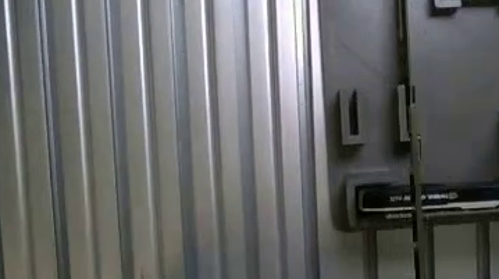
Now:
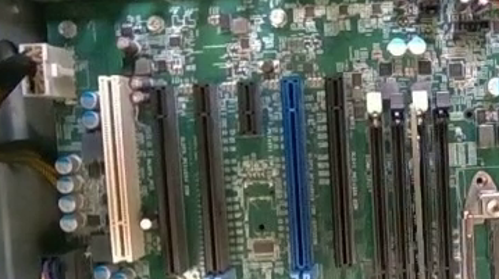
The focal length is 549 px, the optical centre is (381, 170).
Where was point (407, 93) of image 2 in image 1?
out of view
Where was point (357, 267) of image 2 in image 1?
out of view
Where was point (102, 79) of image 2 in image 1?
out of view
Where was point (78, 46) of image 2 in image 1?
out of view
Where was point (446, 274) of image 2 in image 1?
out of view
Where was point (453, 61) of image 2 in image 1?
out of view
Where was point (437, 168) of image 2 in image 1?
out of view
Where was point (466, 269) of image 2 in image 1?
out of view
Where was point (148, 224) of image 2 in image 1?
out of view
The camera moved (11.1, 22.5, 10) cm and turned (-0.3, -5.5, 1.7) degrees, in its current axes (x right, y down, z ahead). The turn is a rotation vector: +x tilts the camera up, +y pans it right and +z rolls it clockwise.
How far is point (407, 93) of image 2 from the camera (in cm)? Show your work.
Same point in image 1: out of view, so can't triangulate
Depth ≈ 26.4 cm
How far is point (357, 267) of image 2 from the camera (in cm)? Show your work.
Same point in image 1: out of view, so can't triangulate
Depth ≈ 27.0 cm
